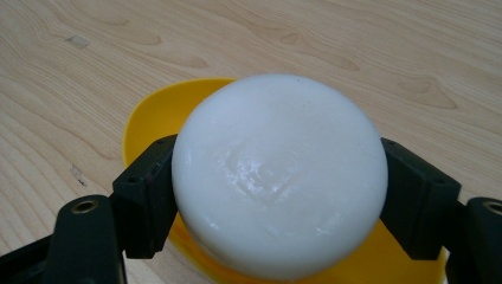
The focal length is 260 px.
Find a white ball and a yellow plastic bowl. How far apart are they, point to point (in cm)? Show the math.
White ball: pixel (280, 162), depth ≈ 7.2 cm
Yellow plastic bowl: pixel (159, 116), depth ≈ 11.9 cm
Difference across the image ≈ 5.3 cm
Depth difference = 11.9 - 7.2 = 4.7 cm
Total distance = √(difference across the image² + depth difference²) = √(5.3² + 4.7²) = 7.1 cm
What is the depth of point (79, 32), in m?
0.221
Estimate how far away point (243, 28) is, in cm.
21.3
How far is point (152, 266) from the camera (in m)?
0.133
